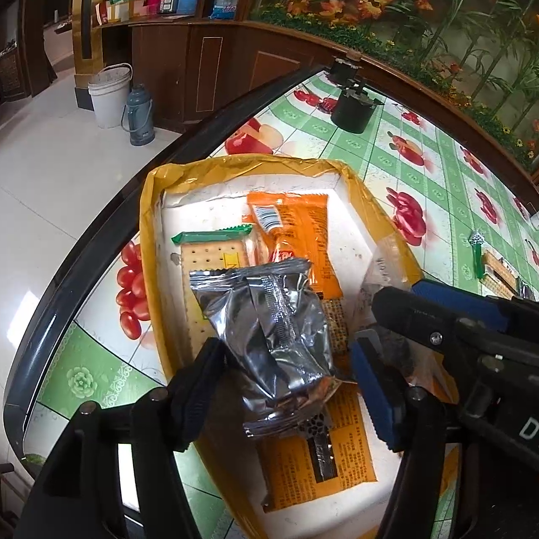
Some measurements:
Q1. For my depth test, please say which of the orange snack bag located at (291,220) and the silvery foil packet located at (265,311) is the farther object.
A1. That would be the orange snack bag.

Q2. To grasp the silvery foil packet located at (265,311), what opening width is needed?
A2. 4.7 centimetres or so.

